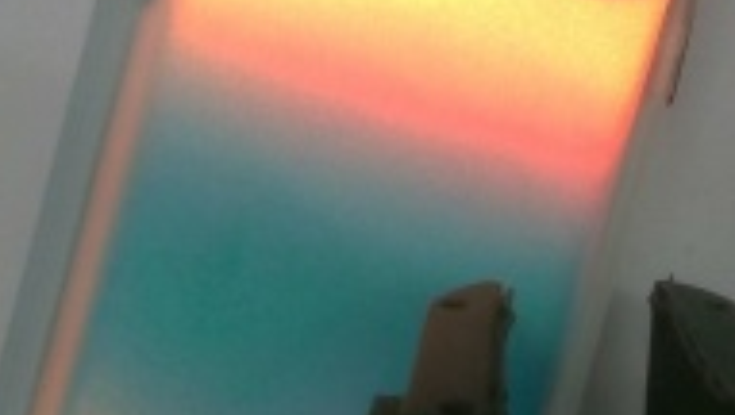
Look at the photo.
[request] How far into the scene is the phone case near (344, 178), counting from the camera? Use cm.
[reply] The depth is 12.8cm.
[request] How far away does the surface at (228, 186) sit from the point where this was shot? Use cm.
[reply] 13.1cm or so.
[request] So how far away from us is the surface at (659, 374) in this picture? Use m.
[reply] Looks like 0.086m.
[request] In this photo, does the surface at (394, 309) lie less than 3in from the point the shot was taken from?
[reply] no
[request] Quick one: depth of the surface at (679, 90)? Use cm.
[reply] Close to 12.1cm.
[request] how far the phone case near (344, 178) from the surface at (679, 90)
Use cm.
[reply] Roughly 5.2cm in a straight line.
